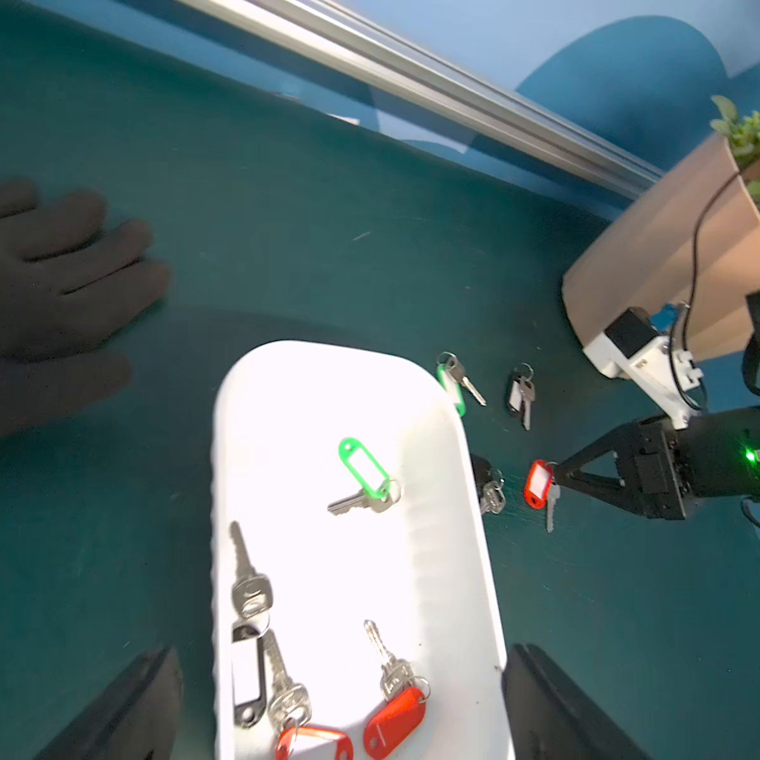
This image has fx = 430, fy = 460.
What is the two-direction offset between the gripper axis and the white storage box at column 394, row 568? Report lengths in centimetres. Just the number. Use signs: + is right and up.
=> 3.5, -13.5
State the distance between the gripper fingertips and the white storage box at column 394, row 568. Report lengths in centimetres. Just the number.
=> 20.3
